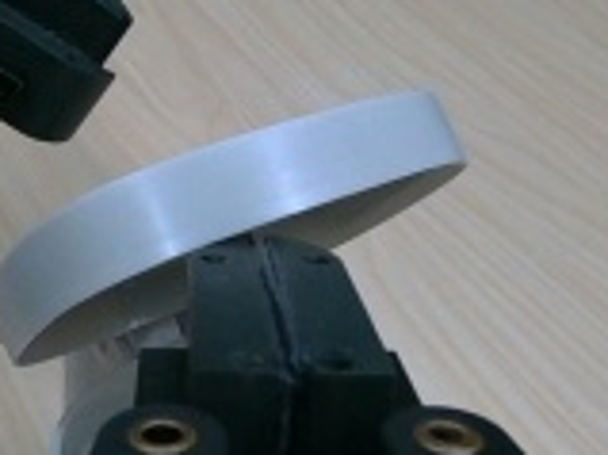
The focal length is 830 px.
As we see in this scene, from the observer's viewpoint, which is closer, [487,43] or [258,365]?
[258,365]

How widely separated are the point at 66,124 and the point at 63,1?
0.137 ft

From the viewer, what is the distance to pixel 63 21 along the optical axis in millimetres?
214

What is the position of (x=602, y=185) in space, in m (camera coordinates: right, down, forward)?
(0.134, -0.019, 0.404)

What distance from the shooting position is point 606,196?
398 mm

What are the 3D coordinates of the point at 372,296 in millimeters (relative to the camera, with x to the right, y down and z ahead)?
(26, 27, 329)

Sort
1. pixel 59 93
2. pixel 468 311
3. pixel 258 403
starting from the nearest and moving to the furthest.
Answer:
pixel 258 403 → pixel 59 93 → pixel 468 311

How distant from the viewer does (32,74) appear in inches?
7.08

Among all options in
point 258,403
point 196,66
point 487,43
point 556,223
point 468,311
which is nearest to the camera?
point 258,403

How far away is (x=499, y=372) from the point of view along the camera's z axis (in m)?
0.31

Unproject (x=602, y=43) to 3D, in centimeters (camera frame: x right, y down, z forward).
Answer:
(16.5, -10.3, 49.7)

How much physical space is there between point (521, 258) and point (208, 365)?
0.30m

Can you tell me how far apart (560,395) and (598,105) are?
19.5cm

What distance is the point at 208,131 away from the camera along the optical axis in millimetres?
382

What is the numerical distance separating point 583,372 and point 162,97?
0.715 feet

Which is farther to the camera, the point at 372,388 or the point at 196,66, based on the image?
the point at 196,66

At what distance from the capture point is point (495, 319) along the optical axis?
0.33m

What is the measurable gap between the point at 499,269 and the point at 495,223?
0.03 meters

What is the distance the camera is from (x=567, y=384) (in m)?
0.32

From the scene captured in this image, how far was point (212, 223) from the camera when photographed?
0.353 ft

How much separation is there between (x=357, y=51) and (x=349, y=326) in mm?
379

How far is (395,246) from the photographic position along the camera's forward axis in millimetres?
351

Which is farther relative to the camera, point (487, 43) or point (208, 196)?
point (487, 43)
